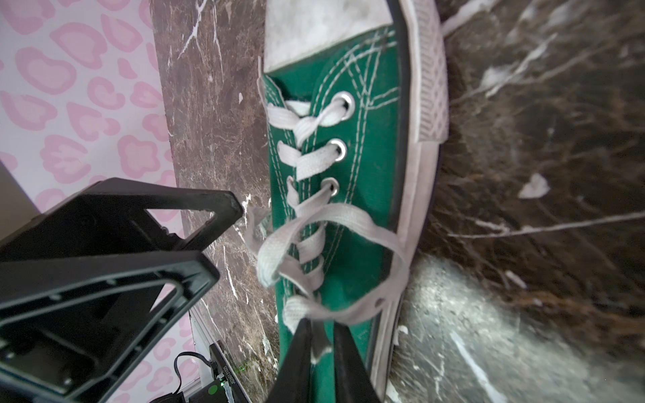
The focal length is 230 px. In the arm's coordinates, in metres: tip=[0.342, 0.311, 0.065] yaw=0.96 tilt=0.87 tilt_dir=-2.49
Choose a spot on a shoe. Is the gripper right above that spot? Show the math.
Shoe: at (352, 80)
Where the gripper would land: (354, 306)
Error right in the image ~ 0.000 m
Error up in the image ~ 0.092 m
Image right, in the arm's axes = (cos(yaw), sin(yaw)) = (cos(0.96), sin(0.96)) = (0.574, 0.819)
Image up, in the arm's axes = (-sin(yaw), cos(yaw)) = (-0.819, 0.574)
Move = error right * image right + error up * image up = 0.000 * (0.574, 0.819) + 0.092 * (-0.819, 0.574) = (-0.075, 0.053) m
Goal = tip + move = (0.342, 0.311) + (-0.075, 0.053) = (0.267, 0.364) m
Length of the move = sqrt((-0.075)**2 + 0.053**2) = 0.092 m
Lined up (within 0.02 m)? 0.092 >= 0.02, so no
